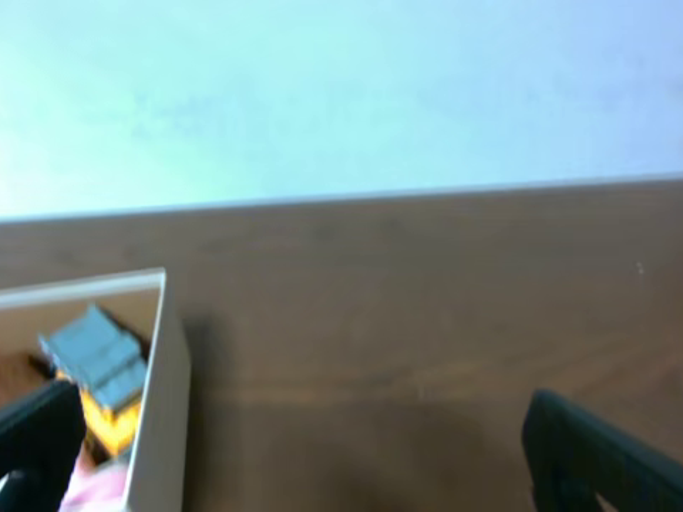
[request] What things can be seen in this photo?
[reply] a box of coloured items, a brown wooden surface, a pale wall, dark gripper fingers
[request] Which is at less depth: the container seen at (161, 384) or pixel (389, 302)?
[reply] container seen at (161, 384)
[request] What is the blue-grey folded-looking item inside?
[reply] a white-edged box
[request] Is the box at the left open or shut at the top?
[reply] open
